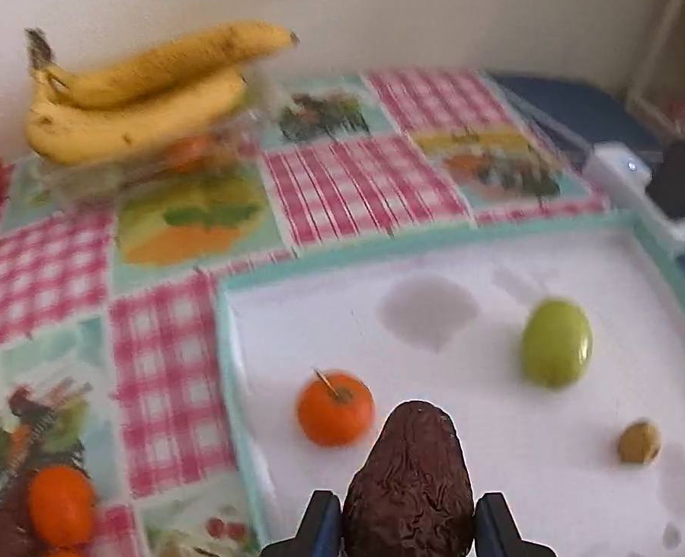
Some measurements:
camera to the white tray at pixel [235, 378] distance pls
=> 21.8 cm.
Between the surface at [75, 418] and the white tray at pixel [235, 378], how far is it?
=> 10.1 cm.
Is the surface at [196, 226] nearer to the point the photo was taken from than the surface at [603, 456]?
=> No.
Need depth of the checked cloth at pixel [36, 279] from the camera.
=> 28.0 cm.
By how much does the camera's distance to the surface at [315, 222] exceed its distance to the surface at [467, 489]?
=> 19.7 cm.
Of the surface at [61, 252] and the surface at [75, 418], which one is farther from the camera?
=> The surface at [61, 252].
